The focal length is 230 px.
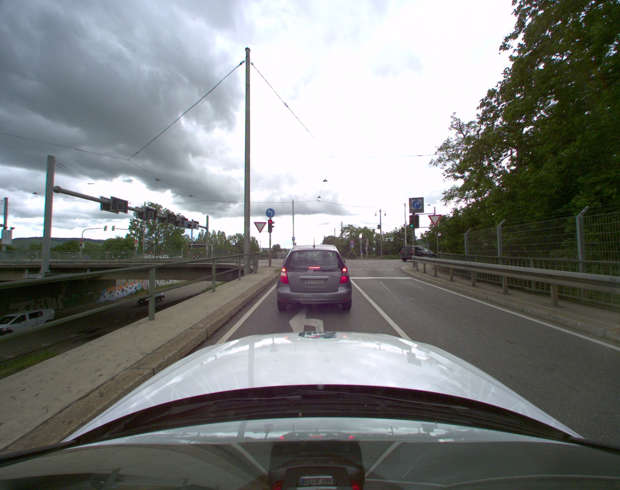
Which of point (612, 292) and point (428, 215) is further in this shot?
point (428, 215)

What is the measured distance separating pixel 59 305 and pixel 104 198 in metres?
20.8

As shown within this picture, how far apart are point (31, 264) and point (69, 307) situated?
2124 centimetres

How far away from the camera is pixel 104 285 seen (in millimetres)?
37359

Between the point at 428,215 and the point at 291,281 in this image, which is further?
the point at 428,215

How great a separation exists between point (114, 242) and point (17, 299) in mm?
37636

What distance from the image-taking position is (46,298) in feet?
95.9

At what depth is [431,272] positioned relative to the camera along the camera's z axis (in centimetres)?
1197

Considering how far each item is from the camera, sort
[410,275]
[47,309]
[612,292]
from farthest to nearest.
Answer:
[47,309] → [410,275] → [612,292]

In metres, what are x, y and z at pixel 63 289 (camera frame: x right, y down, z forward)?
(-33.70, 6.04, 31.16)

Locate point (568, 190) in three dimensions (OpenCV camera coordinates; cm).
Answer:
(1261, -262, 1151)

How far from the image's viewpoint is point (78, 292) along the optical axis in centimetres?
3324

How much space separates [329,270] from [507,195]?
9.68m

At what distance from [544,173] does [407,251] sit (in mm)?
15869

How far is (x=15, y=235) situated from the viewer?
130 feet

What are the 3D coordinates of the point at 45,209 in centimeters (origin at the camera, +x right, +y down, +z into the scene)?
(-1918, -238, 1656)

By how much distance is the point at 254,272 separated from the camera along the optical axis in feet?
38.6

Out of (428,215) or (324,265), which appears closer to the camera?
(324,265)

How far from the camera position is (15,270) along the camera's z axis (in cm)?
1818

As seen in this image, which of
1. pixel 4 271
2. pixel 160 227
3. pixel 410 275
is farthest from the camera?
pixel 160 227

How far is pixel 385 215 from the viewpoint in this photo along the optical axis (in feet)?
96.6

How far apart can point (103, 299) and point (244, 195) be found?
135 ft

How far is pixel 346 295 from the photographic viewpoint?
5.16m
